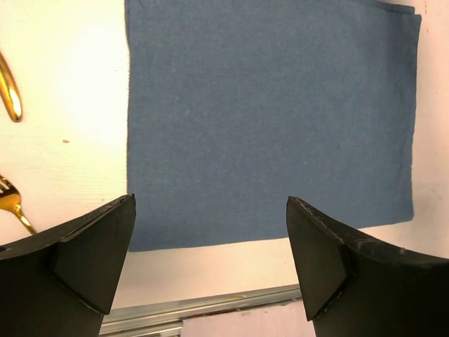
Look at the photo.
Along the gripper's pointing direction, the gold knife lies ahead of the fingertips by 158mm.
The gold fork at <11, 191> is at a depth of 299mm.
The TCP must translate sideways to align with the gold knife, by 221mm left.
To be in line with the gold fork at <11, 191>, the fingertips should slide 224mm left.
